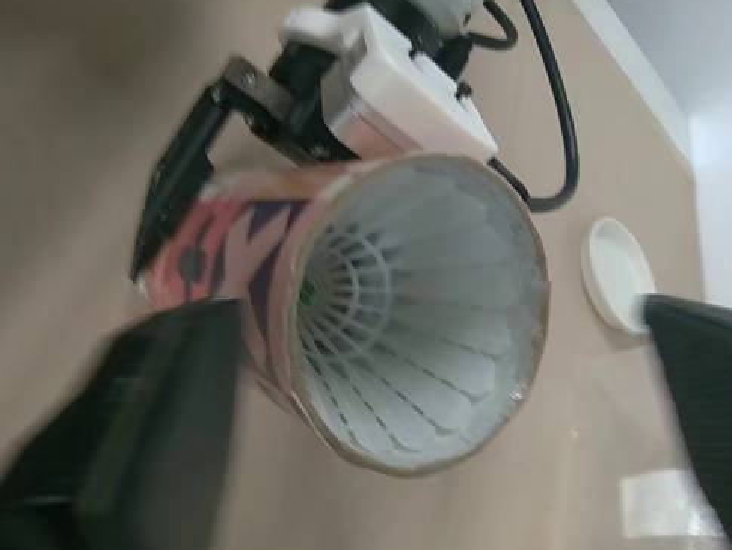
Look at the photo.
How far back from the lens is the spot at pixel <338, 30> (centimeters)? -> I'd say 17.2 centimeters.
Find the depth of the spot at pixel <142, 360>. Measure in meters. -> Maybe 0.071 meters.
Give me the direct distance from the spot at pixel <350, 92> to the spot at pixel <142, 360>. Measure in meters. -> I'd say 0.109 meters.
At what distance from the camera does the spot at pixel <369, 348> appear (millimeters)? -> I'd estimate 182 millimeters.
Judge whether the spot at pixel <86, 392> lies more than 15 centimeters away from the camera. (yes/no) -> No.
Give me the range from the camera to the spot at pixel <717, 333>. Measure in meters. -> Around 0.078 meters.
